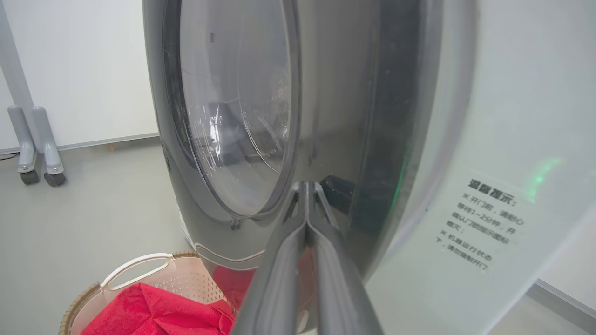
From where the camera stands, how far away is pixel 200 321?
34.8 centimetres

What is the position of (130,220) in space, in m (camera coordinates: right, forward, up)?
(-0.551, 0.745, -0.112)

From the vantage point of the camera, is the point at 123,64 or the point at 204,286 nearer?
the point at 204,286

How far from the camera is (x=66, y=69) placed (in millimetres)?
817

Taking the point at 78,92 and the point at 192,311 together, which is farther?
the point at 78,92

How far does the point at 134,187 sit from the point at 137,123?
11.85 inches

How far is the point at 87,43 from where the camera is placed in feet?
2.713

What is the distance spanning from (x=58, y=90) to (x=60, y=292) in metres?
0.782

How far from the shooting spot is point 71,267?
55.4 cm

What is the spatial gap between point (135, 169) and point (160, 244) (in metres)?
0.598

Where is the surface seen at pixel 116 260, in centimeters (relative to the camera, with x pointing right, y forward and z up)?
(-47.8, 59.2, -19.6)

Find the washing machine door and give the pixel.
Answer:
(326, 93)

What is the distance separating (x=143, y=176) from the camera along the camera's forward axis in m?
1.028

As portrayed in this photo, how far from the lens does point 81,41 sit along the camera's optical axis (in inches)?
32.02

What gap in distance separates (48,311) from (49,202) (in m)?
0.543

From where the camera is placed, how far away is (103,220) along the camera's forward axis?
0.731 meters

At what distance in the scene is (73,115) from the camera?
870 mm

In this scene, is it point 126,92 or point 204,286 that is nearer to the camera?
point 204,286
